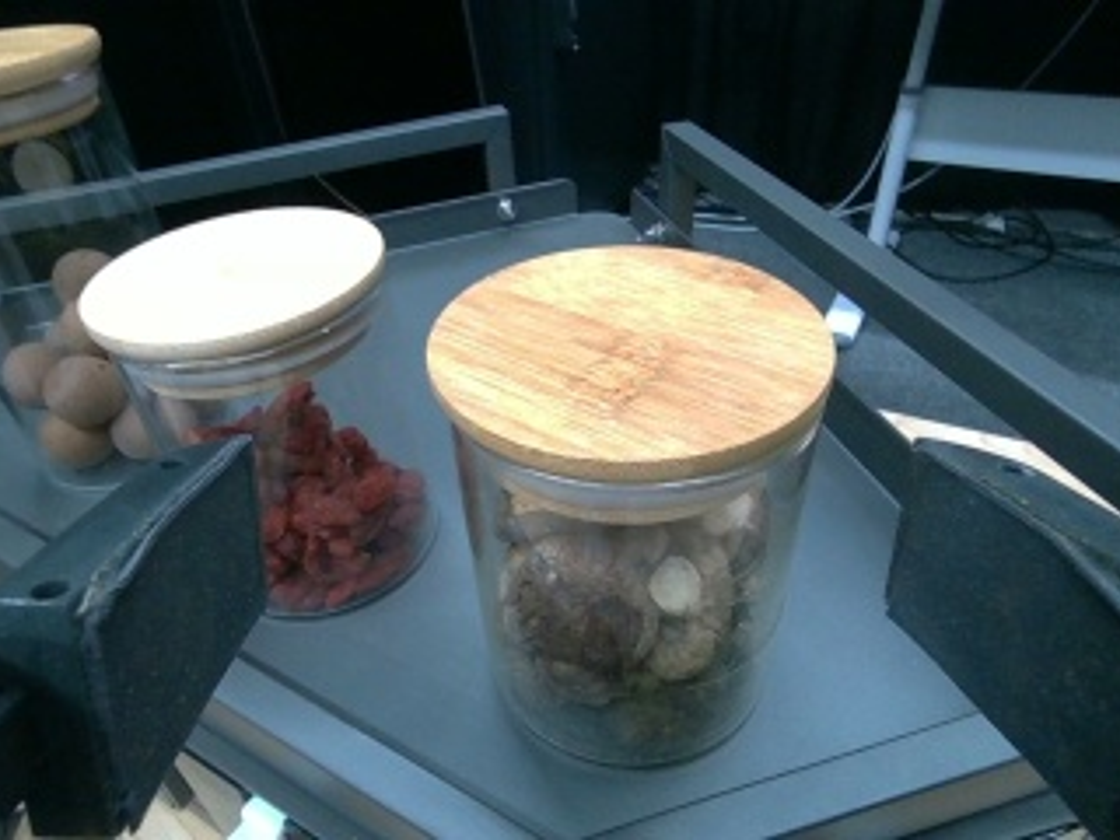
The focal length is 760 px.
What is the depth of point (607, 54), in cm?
159.3
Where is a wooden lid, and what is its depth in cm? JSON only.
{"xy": [631, 362], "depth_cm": 12.2}
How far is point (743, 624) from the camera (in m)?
0.138
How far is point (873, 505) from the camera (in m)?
0.211
